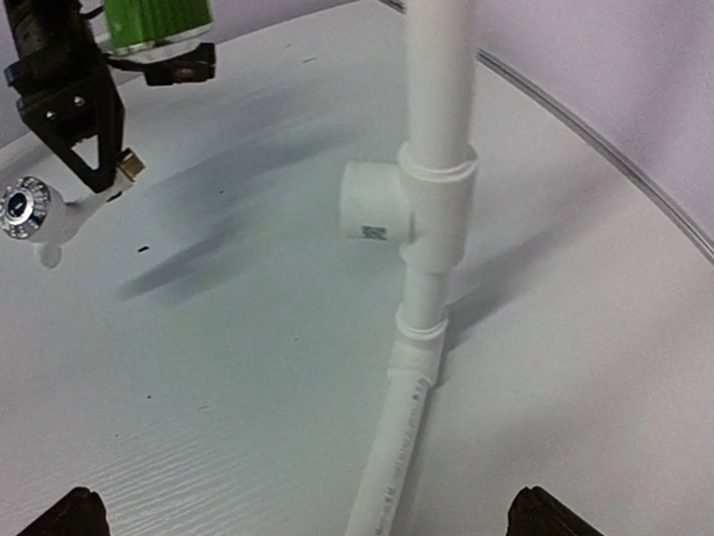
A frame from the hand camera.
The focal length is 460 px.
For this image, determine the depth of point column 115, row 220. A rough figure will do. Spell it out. forty-three centimetres
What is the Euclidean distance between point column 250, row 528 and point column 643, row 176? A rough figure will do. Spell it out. fifty centimetres
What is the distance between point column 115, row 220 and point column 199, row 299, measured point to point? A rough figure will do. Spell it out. fifteen centimetres
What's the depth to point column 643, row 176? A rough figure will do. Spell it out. forty-four centimetres
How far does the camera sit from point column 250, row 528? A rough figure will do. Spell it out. twenty-six centimetres
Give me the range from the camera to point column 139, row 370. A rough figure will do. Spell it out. thirty-three centimetres
